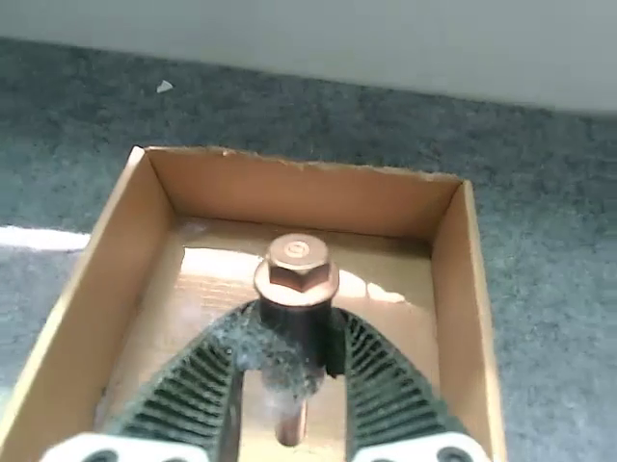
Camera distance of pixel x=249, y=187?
8.4 in.
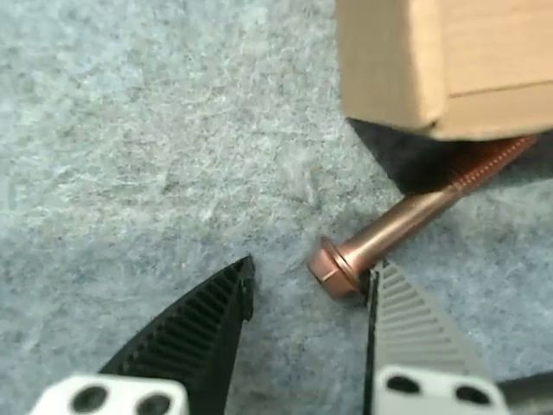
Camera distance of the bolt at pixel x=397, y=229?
4.3 in.
